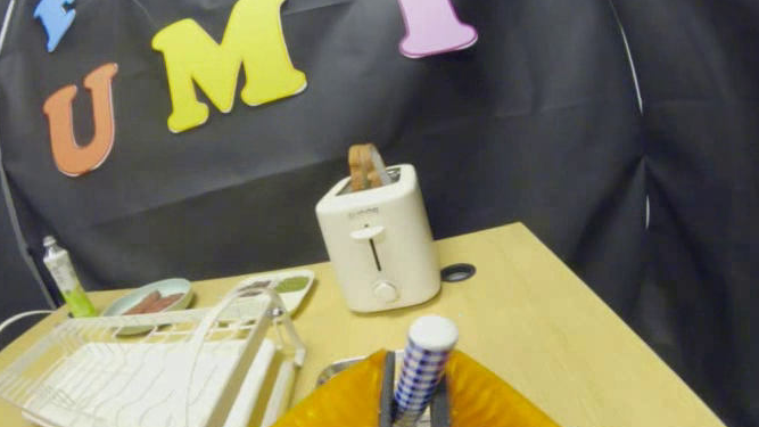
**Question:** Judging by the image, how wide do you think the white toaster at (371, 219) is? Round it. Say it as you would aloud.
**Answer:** five inches

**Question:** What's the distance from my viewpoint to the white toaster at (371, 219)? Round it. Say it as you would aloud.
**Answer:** fifteen inches

